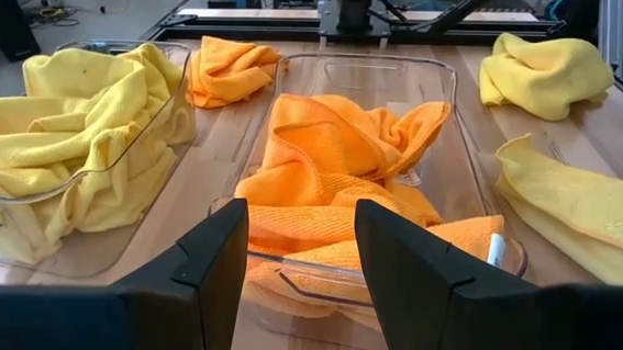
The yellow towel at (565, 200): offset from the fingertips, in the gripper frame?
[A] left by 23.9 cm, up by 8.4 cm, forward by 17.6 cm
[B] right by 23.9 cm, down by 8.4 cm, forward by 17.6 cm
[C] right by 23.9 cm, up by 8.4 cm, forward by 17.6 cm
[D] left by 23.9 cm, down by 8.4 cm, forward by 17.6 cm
B
